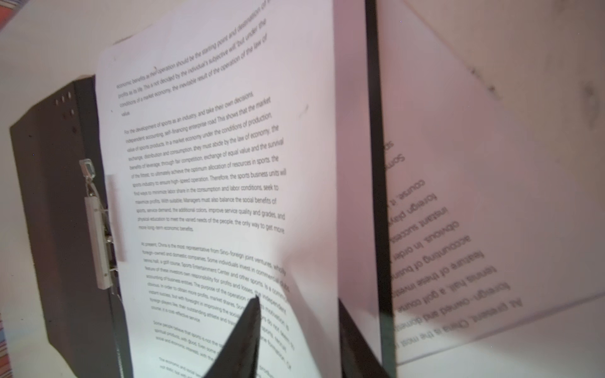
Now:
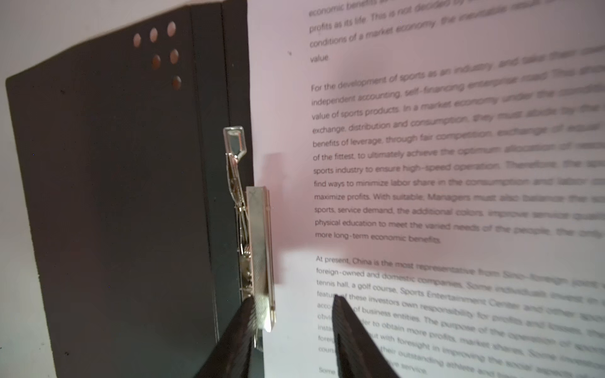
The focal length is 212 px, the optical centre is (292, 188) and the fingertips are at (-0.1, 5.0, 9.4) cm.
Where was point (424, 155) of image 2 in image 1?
[178, 172]
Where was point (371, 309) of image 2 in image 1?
[171, 278]
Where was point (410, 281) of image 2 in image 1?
[184, 258]
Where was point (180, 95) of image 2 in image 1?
[76, 138]
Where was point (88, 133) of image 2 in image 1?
[42, 163]
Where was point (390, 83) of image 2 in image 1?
[158, 127]
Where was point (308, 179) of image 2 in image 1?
[131, 190]
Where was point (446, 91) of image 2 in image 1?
[181, 131]
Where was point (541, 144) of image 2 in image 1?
[220, 164]
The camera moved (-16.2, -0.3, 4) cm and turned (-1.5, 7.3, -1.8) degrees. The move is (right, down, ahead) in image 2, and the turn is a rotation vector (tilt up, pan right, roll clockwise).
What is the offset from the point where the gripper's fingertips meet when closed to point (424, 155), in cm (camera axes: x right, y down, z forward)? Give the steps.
In image 1: (178, 172)
Lens distortion: small
Without the rotation = (178, 172) rotated by (1.5, -7.3, 1.8) degrees = (141, 161)
Disparity in x = 141 - 424 = -283 px
Pixels from centre = 141 - 292 = -151 px
Depth = (focal length * move right - pixels from centre * move ahead) / disparity = (212 * (-16.2) - (-151) * 4) / (-283) = (-3434.4 - (-604)) / (-283) = -2830.4 / (-283) = 10.0 cm
Right of the camera = (x - centre x) * depth / focal length = (424 - 292) * 10.0 / 212 = 6.2 cm
Down from the camera = (y - centre y) * depth / focal length = (155 - 188) * 10.0 / 212 = -1.6 cm
From the fingertips = (right, down, depth) - fingertips = (6.2, -1.6, 10.0) - (-0.1, 5.0, 9.4) = (6.3, -6.6, 0.6) cm
Is that point where the fingertips would close? no
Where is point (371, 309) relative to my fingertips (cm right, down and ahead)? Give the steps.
In image 1: (171, 278)
Lens distortion: small
Without the rotation = (171, 278) rotated by (1.5, -7.3, 1.8) degrees = (131, 275)
Disparity in x = 131 - 371 = -240 px
Pixels from centre = 131 - 292 = -161 px
Depth = (focal length * move right - pixels from centre * move ahead) / disparity = (212 * (-16.2) - (-161) * 4) / (-240) = (-3434.4 - (-644)) / (-240) = -2790.4 / (-240) = 11.6 cm
Right of the camera: about 4.4 cm
Down from the camera: about 6.2 cm
From the fingertips = (right, down, depth) - fingertips = (4.4, 6.2, 11.6) - (-0.1, 5.0, 9.4) = (4.5, 1.2, 2.2) cm
Is that point where the fingertips would close? no
